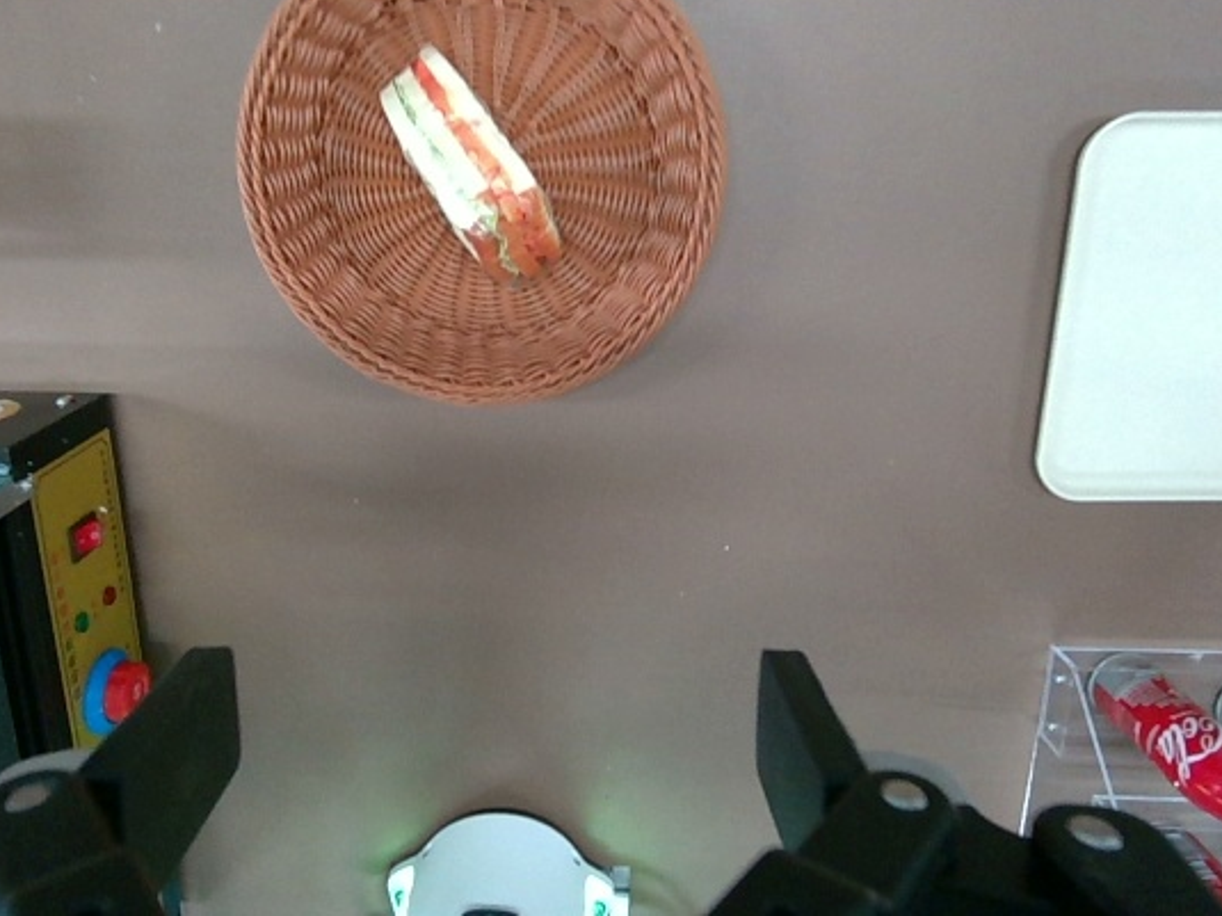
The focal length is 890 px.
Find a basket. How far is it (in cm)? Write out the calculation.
Location: (556, 26)
Edge pixels: (238, 154), (722, 154)
Apparent size = 722 − 238 = 484 px
Actual size ≈ 29.2 cm
Distance from the camera = focal length × actual size ÷ apparent size = 890 × 29.2 ÷ 484 = 53.7 cm
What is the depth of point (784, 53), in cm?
56.1
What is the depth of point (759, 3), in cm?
55.4
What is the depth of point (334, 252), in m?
0.587
